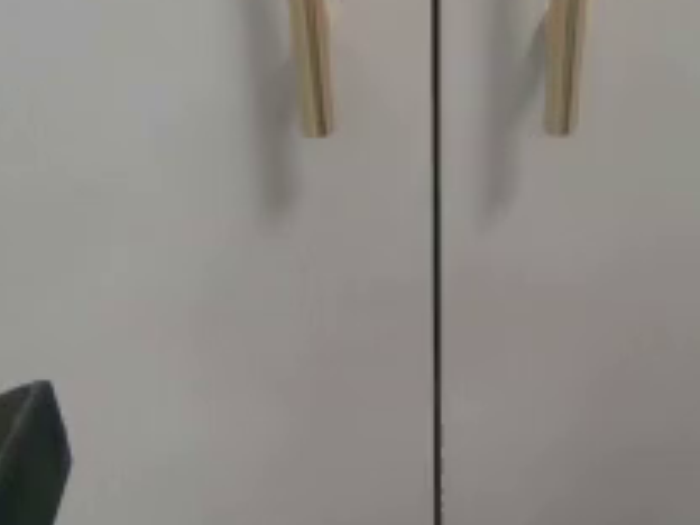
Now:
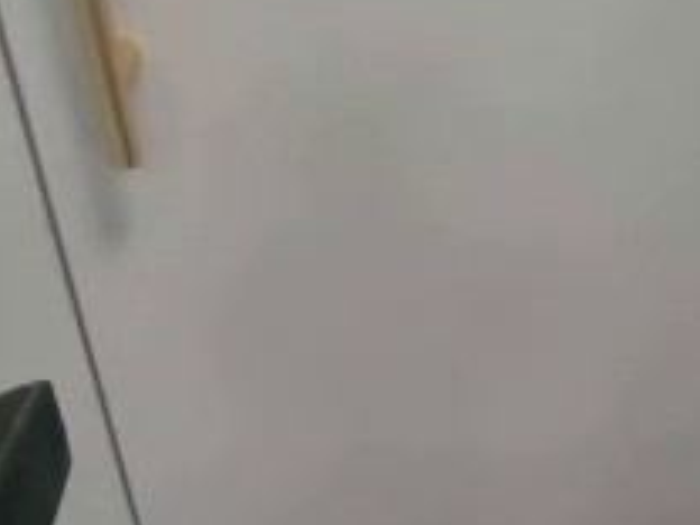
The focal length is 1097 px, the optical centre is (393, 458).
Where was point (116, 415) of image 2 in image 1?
[450, 388]
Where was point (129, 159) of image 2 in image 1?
[569, 132]
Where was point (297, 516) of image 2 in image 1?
[598, 489]
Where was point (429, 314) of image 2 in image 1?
out of view
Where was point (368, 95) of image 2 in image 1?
out of view
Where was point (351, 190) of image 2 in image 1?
out of view
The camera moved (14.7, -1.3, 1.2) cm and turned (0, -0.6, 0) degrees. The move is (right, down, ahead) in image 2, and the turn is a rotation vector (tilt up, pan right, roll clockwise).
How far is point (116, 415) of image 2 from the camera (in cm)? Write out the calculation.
Match in image 1: (450, 388)
Lens distortion: small
With the camera's turn undone = (450, 388) rotated by (0, 0.6, 0) degrees = (462, 388)
Disparity in x = 462 - 116 = 346 px
Pixels from centre = 462 - 393 = 69 px
Depth = (focal length × move right - pixels from centre × move ahead) / disparity = (1097 × 14.7 - 69 × 1.2) / 346 = (16125.9 - 82.8) / 346 = 16043.1 / 346 = 46.4 cm
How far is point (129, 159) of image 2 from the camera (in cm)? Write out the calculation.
Match in image 1: (569, 132)
Lens distortion: small
With the camera's turn undone = (569, 132) rotated by (0, 0.6, 0) degrees = (581, 131)
Disparity in x = 581 - 129 = 452 px
Pixels from centre = 581 - 393 = 188 px
Depth = (focal length × move right - pixels from centre × move ahead) / disparity = (1097 × 14.7 - 188 × 1.2) / 452 = (16125.9 - 225.6) / 452 = 15900.3 / 452 = 35.2 cm
